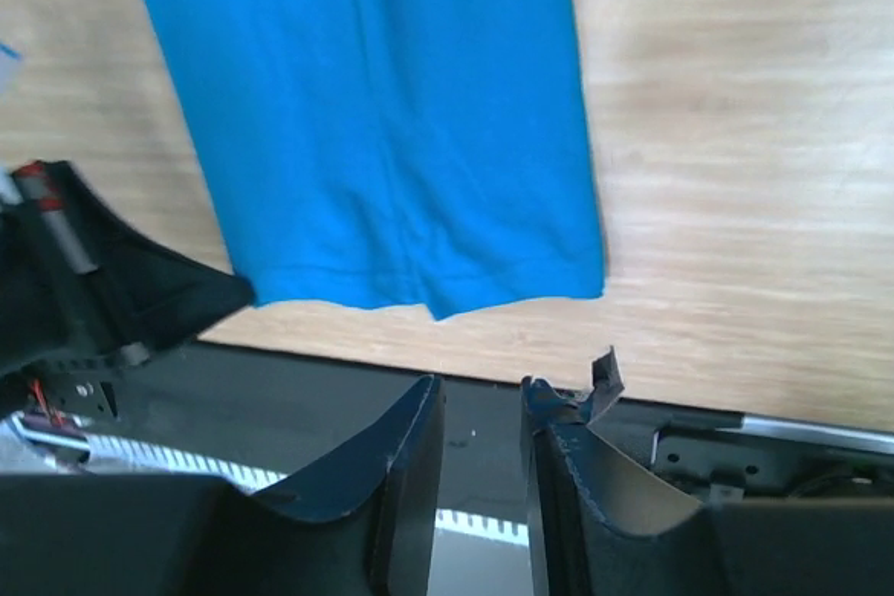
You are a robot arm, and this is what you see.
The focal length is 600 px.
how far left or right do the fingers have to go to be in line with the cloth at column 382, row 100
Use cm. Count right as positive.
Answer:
-5.1
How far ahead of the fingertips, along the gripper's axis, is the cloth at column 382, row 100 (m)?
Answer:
0.182
